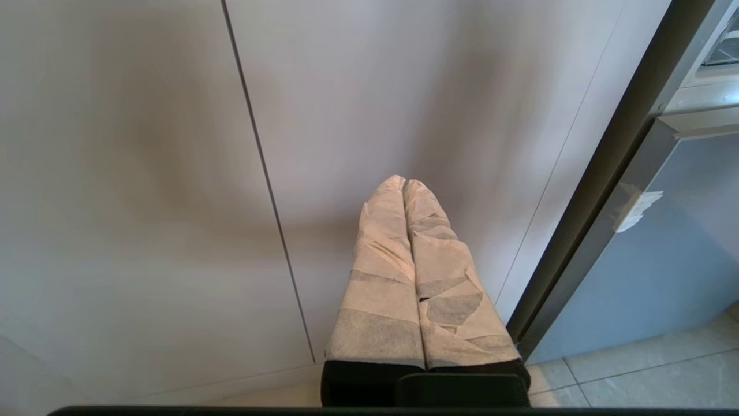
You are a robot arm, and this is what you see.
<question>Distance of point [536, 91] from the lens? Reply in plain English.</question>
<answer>I'd estimate 47.7 centimetres.</answer>
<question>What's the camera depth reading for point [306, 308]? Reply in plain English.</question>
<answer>That's 71.2 centimetres.</answer>
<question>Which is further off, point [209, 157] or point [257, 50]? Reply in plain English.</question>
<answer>Point [209, 157] lies farther out.</answer>
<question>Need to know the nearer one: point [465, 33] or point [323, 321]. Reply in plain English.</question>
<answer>Point [465, 33] is nearer the lens.</answer>
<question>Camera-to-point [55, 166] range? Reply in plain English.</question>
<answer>40.3 centimetres.</answer>
